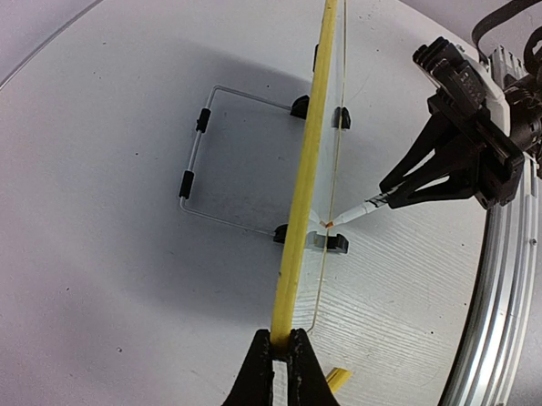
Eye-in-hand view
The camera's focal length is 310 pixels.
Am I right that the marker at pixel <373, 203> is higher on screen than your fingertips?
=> yes
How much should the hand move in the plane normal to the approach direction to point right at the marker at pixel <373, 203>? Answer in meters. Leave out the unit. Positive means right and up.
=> (0.072, -0.032)
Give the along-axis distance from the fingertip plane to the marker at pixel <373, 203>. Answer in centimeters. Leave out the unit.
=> 14.9
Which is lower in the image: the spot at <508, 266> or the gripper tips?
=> the gripper tips
